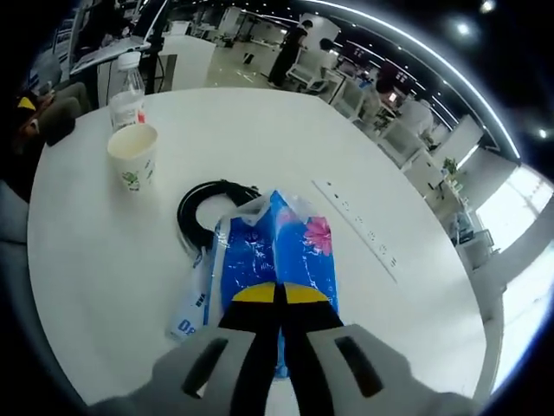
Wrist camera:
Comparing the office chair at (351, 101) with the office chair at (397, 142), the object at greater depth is the office chair at (351, 101).
